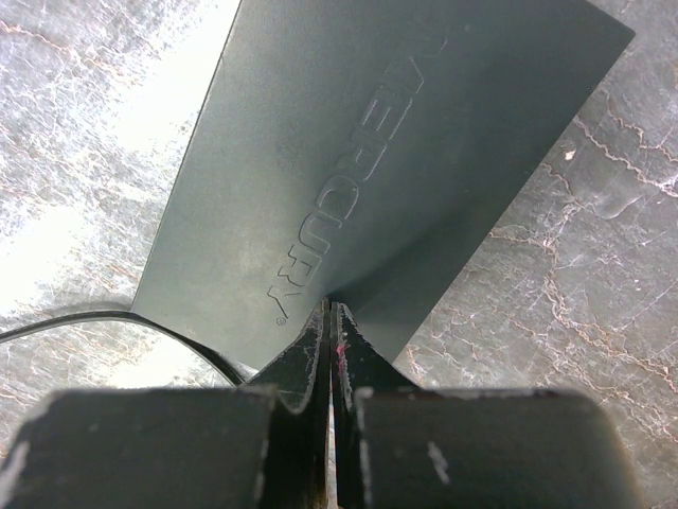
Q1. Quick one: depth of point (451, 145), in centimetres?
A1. 12.6 centimetres

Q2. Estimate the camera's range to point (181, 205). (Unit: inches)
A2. 5.5 inches

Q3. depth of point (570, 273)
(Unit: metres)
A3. 0.166 metres

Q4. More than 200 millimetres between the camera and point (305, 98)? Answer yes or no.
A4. no

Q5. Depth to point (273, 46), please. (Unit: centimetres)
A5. 11.8 centimetres

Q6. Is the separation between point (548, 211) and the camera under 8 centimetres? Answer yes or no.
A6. no

